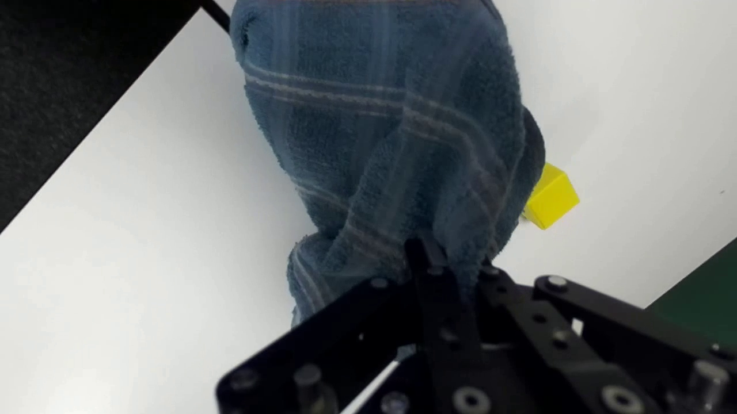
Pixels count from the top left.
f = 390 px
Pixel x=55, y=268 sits 0.349 meters from the camera.
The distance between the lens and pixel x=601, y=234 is 0.524 meters.
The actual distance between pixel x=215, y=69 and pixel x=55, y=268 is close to 0.229 meters.
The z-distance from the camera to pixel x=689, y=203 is 0.542 meters.
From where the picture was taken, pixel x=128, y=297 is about 0.381 meters away.
